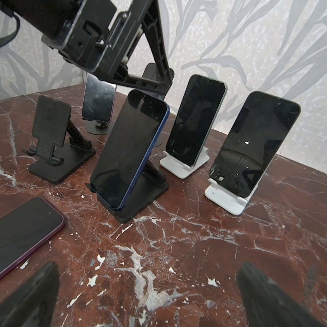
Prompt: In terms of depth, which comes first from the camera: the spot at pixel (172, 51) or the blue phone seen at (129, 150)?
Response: The blue phone seen at (129, 150)

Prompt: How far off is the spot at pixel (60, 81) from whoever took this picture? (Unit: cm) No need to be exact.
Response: 74 cm

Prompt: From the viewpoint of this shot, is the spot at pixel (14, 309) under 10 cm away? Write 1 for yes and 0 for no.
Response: 1

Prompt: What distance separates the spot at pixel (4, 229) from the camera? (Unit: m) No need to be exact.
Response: 0.22 m

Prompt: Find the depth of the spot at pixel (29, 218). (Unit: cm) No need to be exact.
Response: 24 cm

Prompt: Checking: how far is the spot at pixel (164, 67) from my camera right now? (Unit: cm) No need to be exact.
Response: 18 cm

